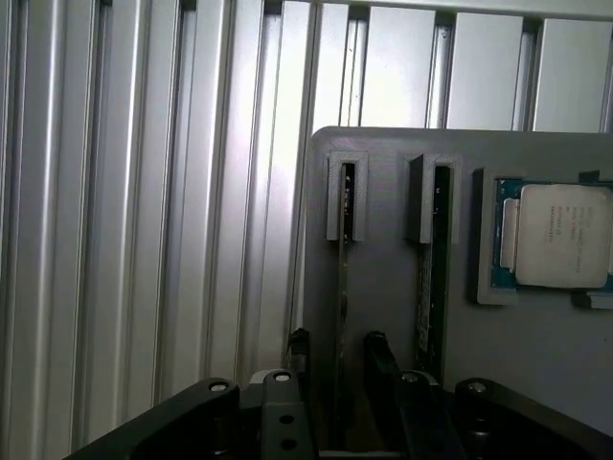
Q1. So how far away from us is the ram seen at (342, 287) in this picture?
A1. ~6.1 inches

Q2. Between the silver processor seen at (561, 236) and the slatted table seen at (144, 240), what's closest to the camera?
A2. The silver processor

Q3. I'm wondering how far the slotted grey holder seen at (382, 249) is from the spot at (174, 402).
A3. ~4.2 inches

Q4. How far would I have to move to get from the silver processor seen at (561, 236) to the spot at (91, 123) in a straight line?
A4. ~8.5 inches

